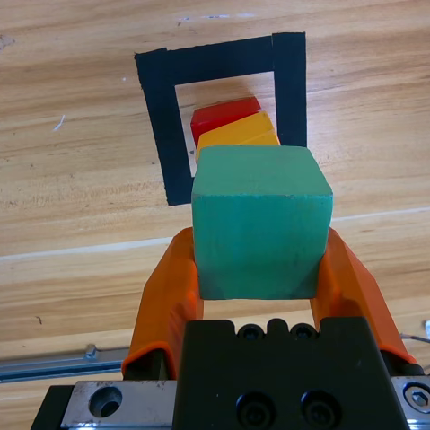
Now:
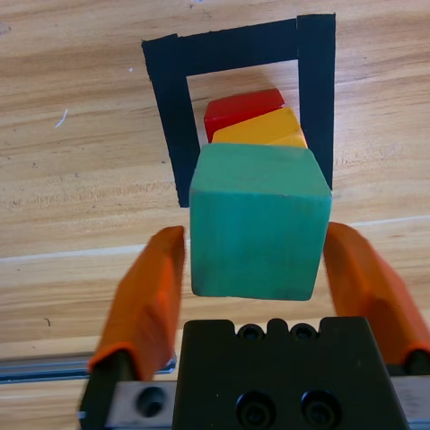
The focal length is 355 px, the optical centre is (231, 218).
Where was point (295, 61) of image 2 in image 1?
[271, 73]
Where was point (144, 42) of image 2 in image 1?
[136, 55]
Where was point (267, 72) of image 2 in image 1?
[246, 82]
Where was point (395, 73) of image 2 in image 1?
[358, 83]
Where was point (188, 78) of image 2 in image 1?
[177, 87]
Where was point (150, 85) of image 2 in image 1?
[141, 93]
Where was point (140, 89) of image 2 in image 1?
[132, 96]
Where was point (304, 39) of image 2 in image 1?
[279, 53]
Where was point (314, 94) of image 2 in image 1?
[289, 102]
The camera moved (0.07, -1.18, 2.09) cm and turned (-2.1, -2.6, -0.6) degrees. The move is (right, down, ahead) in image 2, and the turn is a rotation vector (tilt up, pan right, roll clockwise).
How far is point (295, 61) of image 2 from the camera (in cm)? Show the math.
In image 1: (271, 73)
Lens distortion: small
Corrected for the turn = (271, 73) rotated by (2.1, 2.6, 0.6) degrees = (290, 57)
Shift in x = 290 - 295 = -5 px, too small to triangulate
Estimated depth: about 19.2 cm
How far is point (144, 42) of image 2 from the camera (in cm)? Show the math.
In image 1: (136, 55)
Lens distortion: small
Corrected for the turn = (136, 55) rotated by (2.1, 2.6, 0.6) degrees = (153, 40)
Shift in x = 153 - 144 = 9 px, too small to triangulate
Estimated depth: about 18.8 cm
